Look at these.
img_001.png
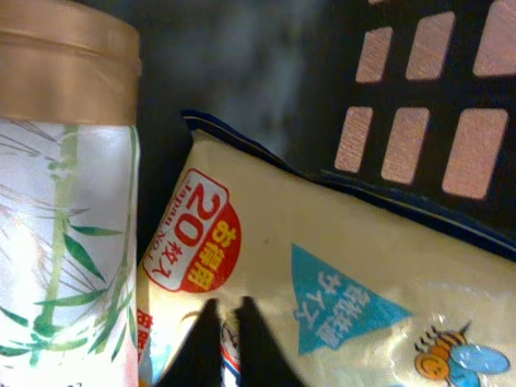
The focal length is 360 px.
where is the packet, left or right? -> right
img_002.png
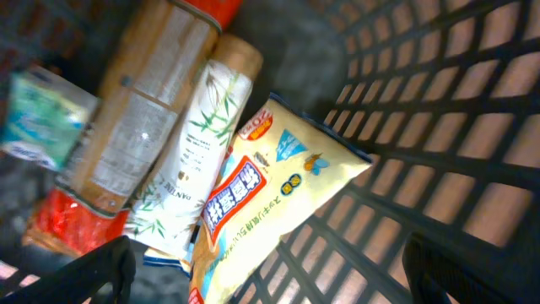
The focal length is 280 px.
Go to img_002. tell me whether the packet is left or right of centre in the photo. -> left
